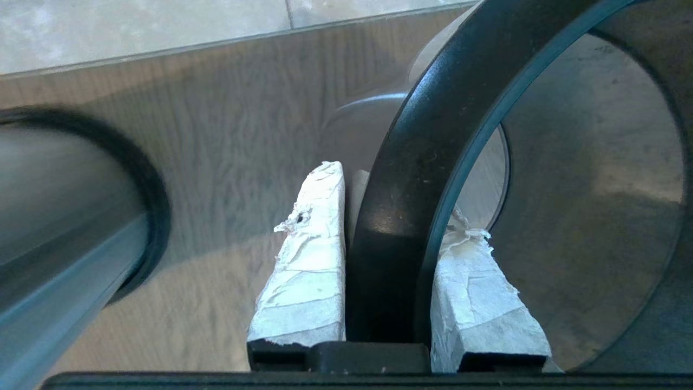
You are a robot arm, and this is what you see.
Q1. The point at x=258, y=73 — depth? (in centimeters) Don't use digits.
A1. forty-five centimetres

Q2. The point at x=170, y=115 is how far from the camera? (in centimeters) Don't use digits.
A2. forty-three centimetres

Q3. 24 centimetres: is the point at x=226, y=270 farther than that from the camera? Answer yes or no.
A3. yes

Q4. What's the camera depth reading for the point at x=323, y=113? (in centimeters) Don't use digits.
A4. forty-eight centimetres

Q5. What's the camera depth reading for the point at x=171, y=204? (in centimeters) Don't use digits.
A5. forty-four centimetres

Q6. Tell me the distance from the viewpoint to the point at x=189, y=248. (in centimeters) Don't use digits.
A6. forty-five centimetres

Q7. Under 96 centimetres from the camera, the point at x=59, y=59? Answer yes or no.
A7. yes

